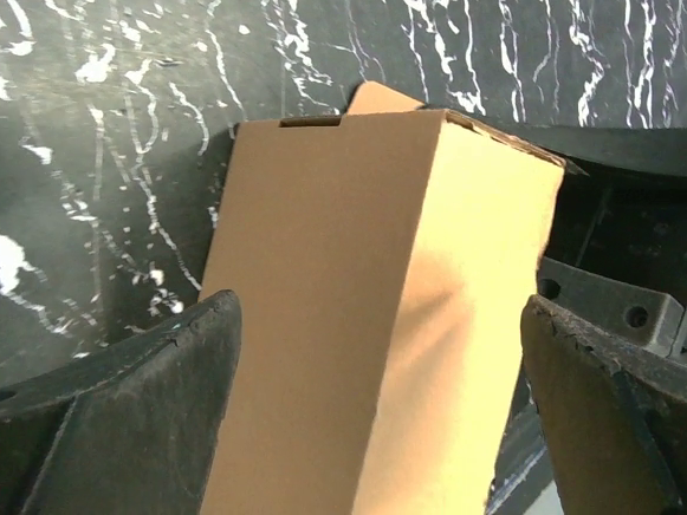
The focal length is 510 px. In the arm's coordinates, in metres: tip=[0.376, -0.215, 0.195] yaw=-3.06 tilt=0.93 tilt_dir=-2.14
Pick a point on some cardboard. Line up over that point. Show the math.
Cardboard: at (387, 213)
Where the gripper would land: (371, 294)
Offset right in the picture: about 0.012 m
Offset up in the picture: about 0.023 m
Picture right, in the arm's axes = (cos(yaw), sin(yaw)) = (cos(-3.06), sin(-3.06)) = (-0.997, -0.082)
Picture up, in the arm's axes = (-sin(yaw), cos(yaw)) = (0.082, -0.997)
Move = offset right * picture right + offset up * picture up = 0.012 * (-0.997, -0.082) + 0.023 * (0.082, -0.997) = (-0.010, -0.024) m
Target = tip + move = (0.376, -0.215) + (-0.010, -0.024) = (0.366, -0.239) m
Distance to move = sqrt((-0.010)^2 + (-0.024)^2) = 0.026 m
Already lined up (within 0.02 m)? 0.026 >= 0.02, so no
